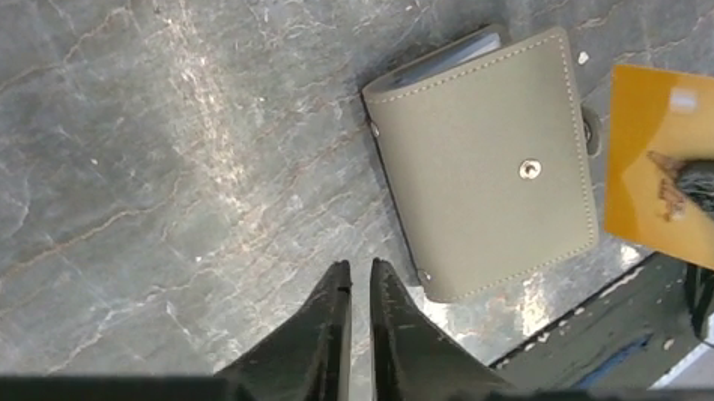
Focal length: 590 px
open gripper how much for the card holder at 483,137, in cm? 7.7 centimeters
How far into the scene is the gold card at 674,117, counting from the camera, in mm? 213 millimeters
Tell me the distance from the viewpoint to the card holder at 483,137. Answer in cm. 22.4 centimeters
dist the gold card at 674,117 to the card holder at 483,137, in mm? 69 millimeters
